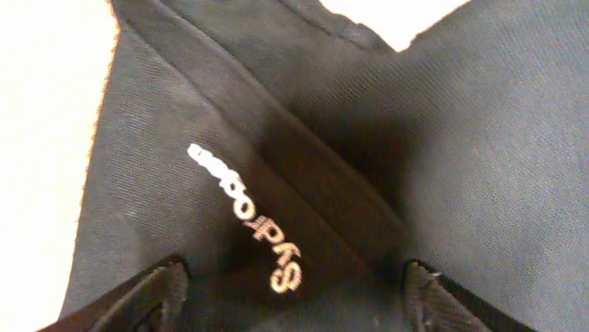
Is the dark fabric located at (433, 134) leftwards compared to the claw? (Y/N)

N

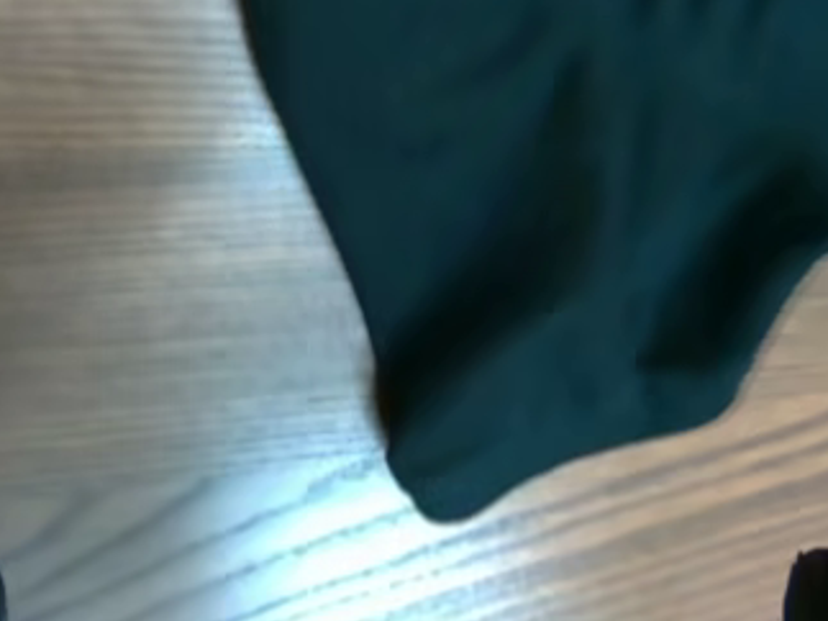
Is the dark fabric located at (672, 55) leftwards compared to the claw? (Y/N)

N

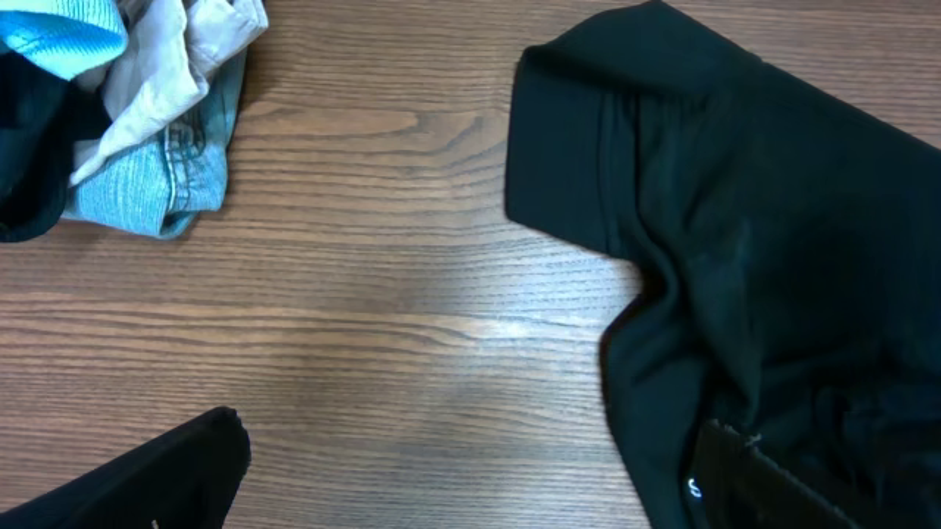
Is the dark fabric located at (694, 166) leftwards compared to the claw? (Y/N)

N

